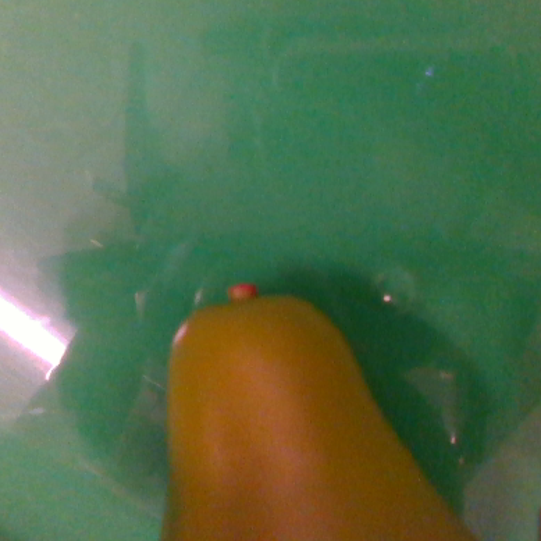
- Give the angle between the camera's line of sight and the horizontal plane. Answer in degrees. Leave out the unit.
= 76
